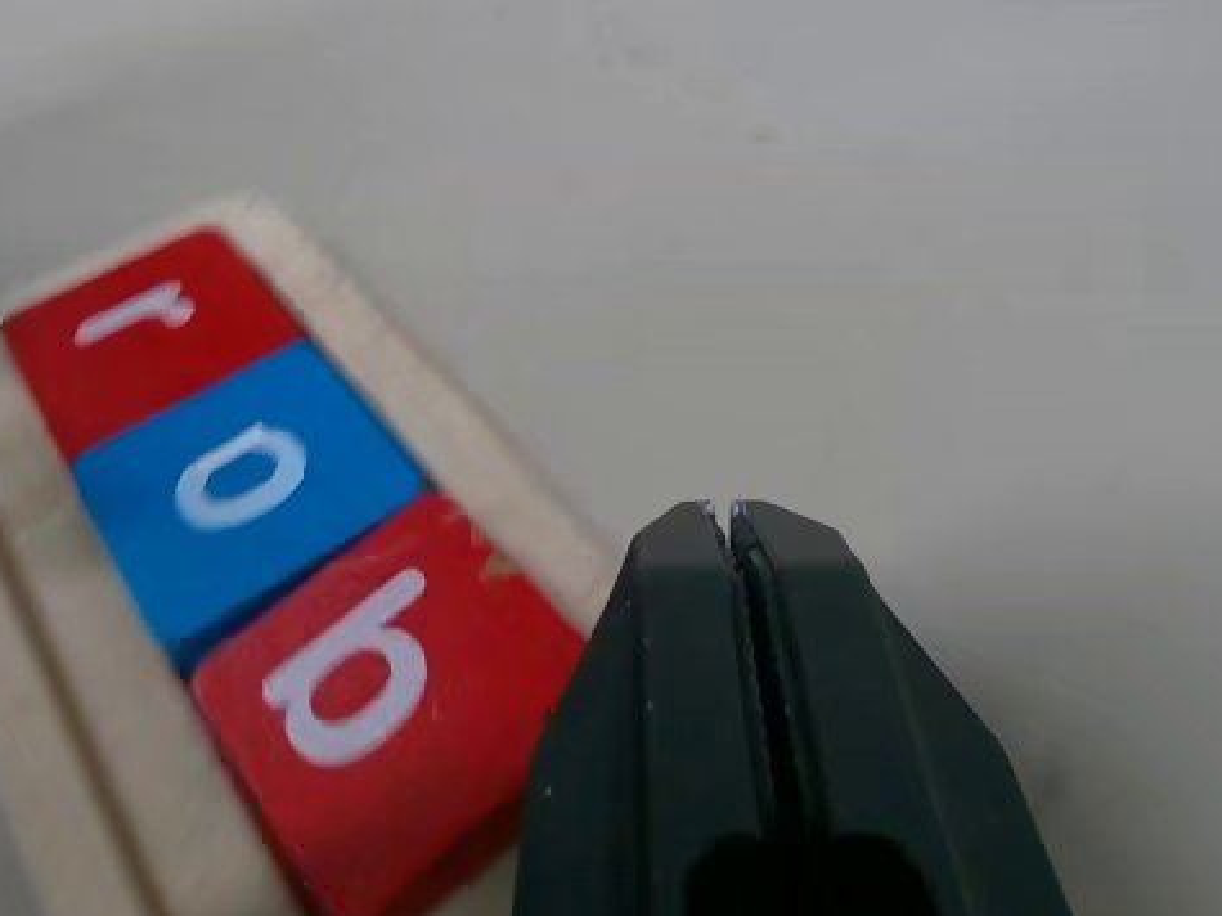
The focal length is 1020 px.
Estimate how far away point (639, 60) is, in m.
0.172
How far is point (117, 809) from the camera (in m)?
0.095
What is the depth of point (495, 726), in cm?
9.0
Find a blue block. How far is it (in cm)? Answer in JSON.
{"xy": [217, 503], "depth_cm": 11.0}
